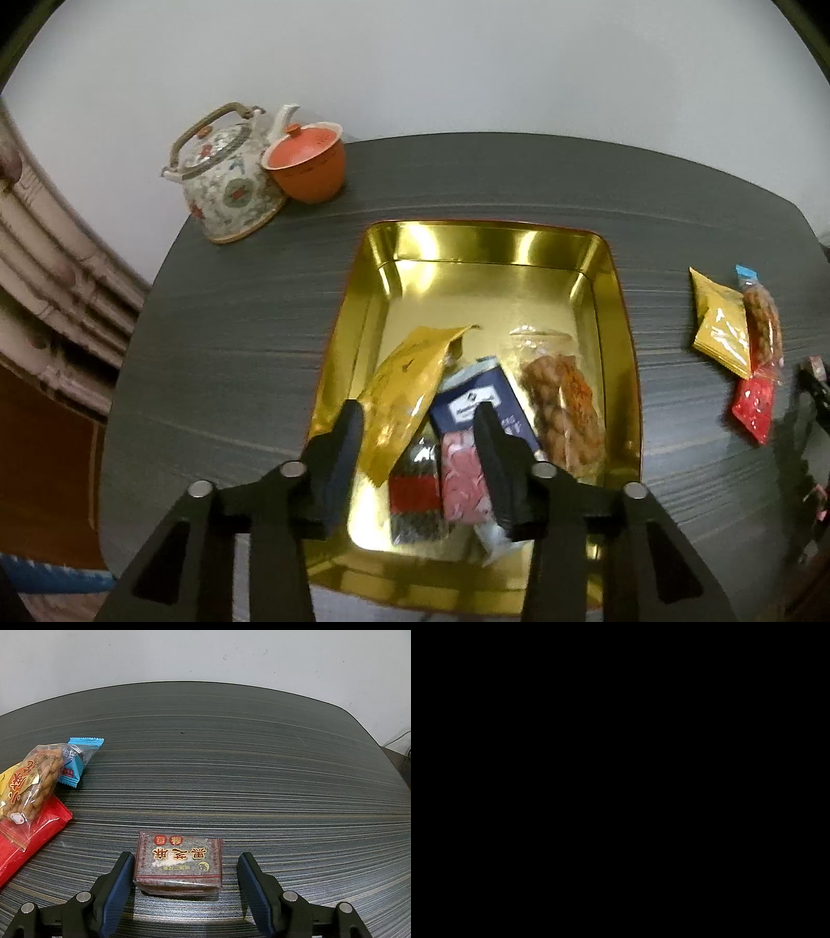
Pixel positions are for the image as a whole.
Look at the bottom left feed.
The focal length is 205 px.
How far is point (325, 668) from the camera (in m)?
0.27
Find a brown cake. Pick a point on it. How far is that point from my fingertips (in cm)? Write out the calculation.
Where the fingertips would meet: pixel (186, 860), depth ≈ 12.9 cm
Brown cake: pixel (179, 861), depth ≈ 10.6 cm
Forward = object depth - fingertip depth = 10.6 - 12.9 = -2.3 cm
Right of the fingertips ≈ -0.4 cm
Down from the fingertips ≈ -0.6 cm
Straight-line distance = √(forward² + right² + down²) = √((-2.3)² + (-0.4)² + (-0.6)²) = 2.4 cm
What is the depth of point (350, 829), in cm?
13.9
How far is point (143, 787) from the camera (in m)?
0.17
